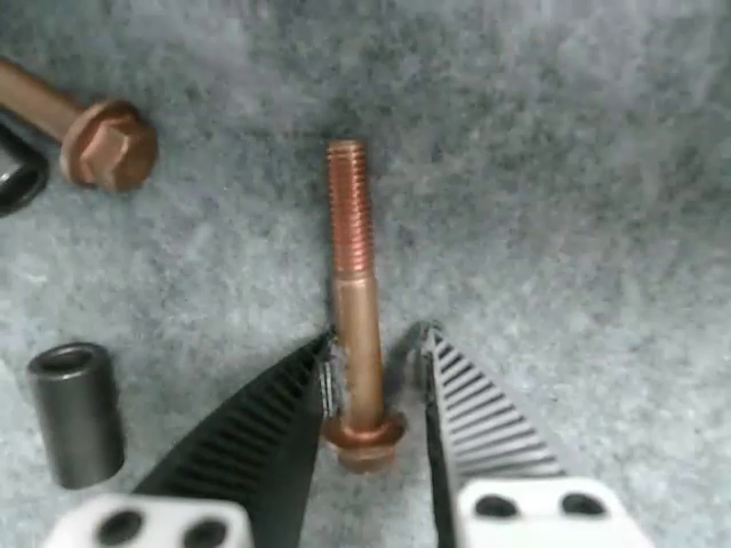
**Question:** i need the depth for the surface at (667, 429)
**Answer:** about 12.0 cm

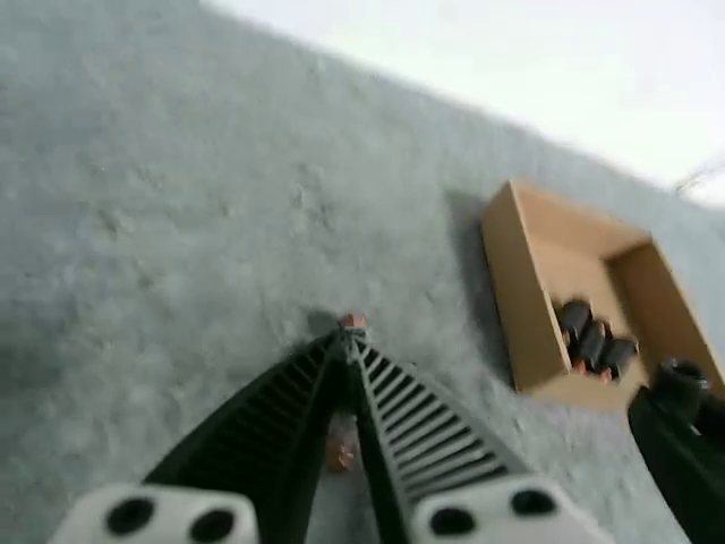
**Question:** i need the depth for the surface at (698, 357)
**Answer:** about 35.7 cm

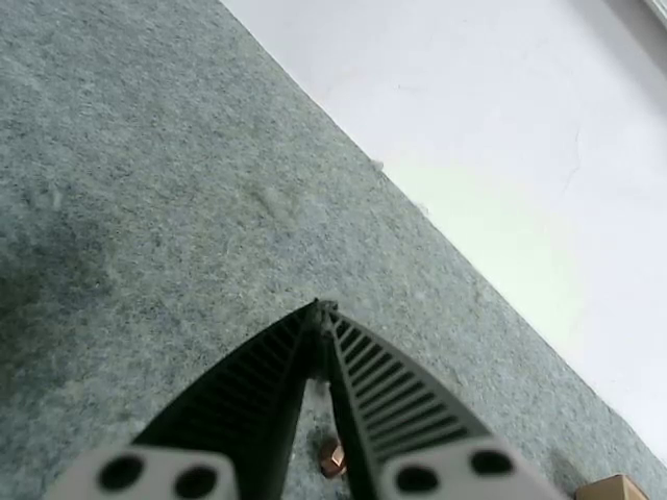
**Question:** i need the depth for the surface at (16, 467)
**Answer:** about 15.2 cm

